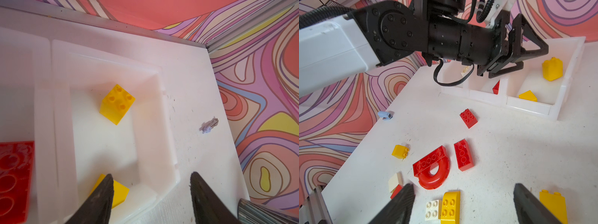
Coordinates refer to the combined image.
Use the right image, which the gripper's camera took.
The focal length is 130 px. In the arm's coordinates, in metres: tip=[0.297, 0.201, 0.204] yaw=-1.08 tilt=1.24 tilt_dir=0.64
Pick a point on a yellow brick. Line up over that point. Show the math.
Yellow brick: at (450, 210)
Where the gripper would land: (506, 223)
Error right in the picture ≈ -0.101 m
Error up in the picture ≈ 0.020 m
Picture right, in the arm's axes = (cos(yaw), sin(yaw)) = (cos(-1.08), sin(-1.08)) = (0.471, -0.882)
Picture up, in the arm's axes = (-sin(yaw), cos(yaw)) = (0.882, 0.471)
Move = error right × picture right + error up × picture up = -0.101 × (0.471, -0.882) + 0.020 × (0.882, 0.471) = (-0.030, 0.099) m
Goal = tip + move = (0.297, 0.201) + (-0.030, 0.099) = (0.267, 0.300) m
Distance to move = √((-0.030)² + 0.099²) = 0.103 m
Lined up to begin with (within 0.02 m)? 0.103 ≥ 0.02, so no
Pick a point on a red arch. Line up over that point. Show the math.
Red arch: at (433, 171)
Where the gripper would land: (506, 223)
Error right in the picture ≈ -0.169 m
Error up in the picture ≈ 0.107 m
Picture right, in the arm's axes = (cos(yaw), sin(yaw)) = (cos(-1.08), sin(-1.08)) = (0.471, -0.882)
Picture up, in the arm's axes = (-sin(yaw), cos(yaw)) = (0.882, 0.471)
Move = error right × picture right + error up × picture up = -0.169 × (0.471, -0.882) + 0.107 × (0.882, 0.471) = (0.015, 0.199) m
Goal = tip + move = (0.297, 0.201) + (0.015, 0.199) = (0.312, 0.400) m
Distance to move = √(0.015² + 0.199²) = 0.200 m
Lined up to begin with (within 0.02 m)? 0.200 ≥ 0.02, so no
